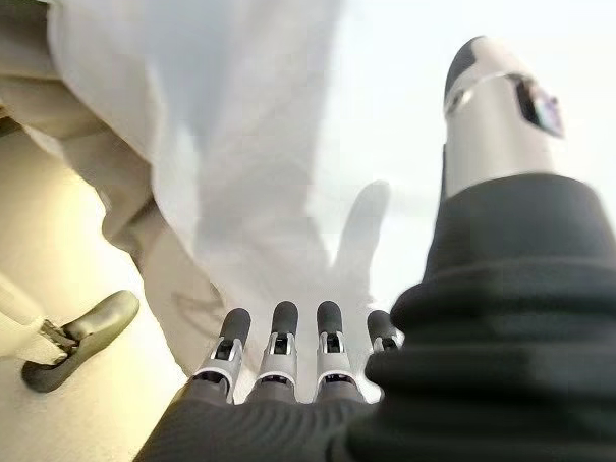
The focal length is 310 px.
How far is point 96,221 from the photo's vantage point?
20.83 inches

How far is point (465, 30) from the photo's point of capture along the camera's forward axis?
12.7 centimetres

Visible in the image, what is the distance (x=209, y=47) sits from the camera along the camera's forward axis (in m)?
0.170

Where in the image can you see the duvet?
(236, 143)

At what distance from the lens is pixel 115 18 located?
0.599 feet

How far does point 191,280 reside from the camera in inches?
9.31

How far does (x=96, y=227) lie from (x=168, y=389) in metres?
0.298

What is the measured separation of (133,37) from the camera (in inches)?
7.19

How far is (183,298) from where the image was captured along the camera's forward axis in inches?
9.60

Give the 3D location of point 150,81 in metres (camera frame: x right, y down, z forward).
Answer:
(-0.094, -0.089, 0.184)

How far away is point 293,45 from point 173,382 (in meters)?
0.460

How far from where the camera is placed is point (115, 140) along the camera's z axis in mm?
361

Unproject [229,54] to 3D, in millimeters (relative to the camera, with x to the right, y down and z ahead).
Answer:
(-42, -94, 166)
